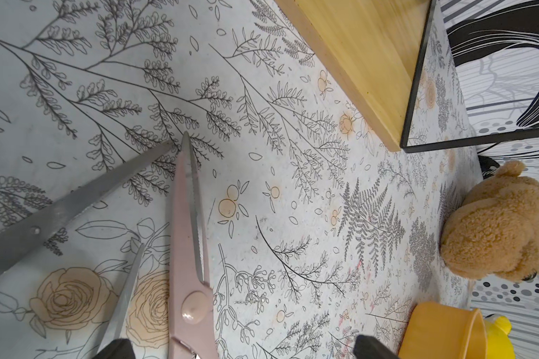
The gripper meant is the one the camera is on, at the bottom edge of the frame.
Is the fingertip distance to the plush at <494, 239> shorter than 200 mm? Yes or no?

no

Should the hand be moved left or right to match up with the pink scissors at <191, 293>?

left

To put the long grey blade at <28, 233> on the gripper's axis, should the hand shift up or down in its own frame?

up

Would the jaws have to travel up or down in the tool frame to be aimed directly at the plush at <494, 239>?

down

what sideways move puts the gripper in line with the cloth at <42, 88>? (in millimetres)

78 mm left

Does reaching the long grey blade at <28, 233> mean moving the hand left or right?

left

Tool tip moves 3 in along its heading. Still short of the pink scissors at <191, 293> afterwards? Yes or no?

no

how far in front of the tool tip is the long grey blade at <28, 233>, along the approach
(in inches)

0.6 in

